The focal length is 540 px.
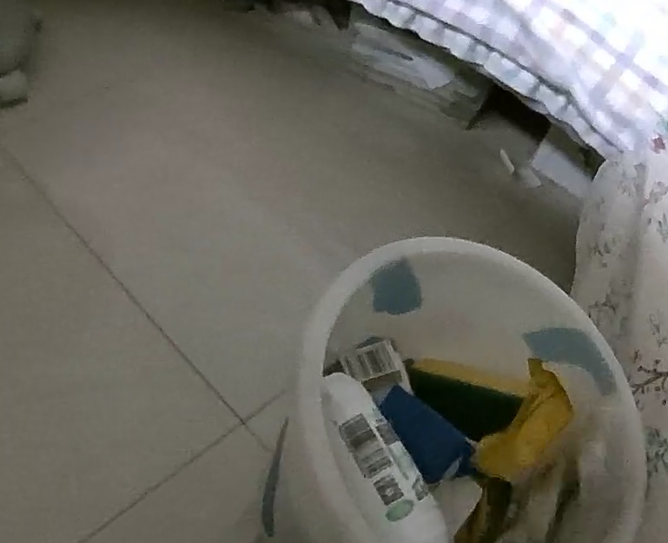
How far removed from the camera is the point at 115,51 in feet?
2.570

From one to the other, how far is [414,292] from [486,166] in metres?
0.608

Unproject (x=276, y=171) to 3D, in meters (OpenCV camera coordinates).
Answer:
(-0.068, -0.126, 0.661)

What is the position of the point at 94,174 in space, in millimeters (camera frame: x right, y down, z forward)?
(-278, -128, 591)

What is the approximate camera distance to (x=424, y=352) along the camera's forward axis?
28.9 centimetres

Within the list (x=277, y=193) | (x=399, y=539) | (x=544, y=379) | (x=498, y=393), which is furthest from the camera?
(x=277, y=193)

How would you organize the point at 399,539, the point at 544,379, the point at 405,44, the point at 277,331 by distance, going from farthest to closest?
the point at 405,44 > the point at 277,331 > the point at 544,379 > the point at 399,539

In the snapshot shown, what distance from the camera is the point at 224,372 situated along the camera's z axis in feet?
1.537

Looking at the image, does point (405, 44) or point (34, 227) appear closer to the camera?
point (34, 227)

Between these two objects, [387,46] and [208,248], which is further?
[387,46]

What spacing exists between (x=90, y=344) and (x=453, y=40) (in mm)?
507

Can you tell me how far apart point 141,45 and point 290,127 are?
324mm

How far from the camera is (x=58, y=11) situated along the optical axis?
86.5 centimetres

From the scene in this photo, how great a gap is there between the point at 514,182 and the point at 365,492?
2.295 feet

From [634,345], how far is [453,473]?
0.133 meters

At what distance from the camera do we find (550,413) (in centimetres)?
22.1

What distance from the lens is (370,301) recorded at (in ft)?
0.779

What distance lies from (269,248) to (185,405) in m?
0.204

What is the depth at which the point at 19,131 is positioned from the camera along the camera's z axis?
619 millimetres

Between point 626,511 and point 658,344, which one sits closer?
point 626,511

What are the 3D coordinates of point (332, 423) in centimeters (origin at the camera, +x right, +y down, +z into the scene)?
(0.0, 6.1, 21.0)

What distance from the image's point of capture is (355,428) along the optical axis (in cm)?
20.8

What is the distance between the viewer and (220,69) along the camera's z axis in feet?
2.608
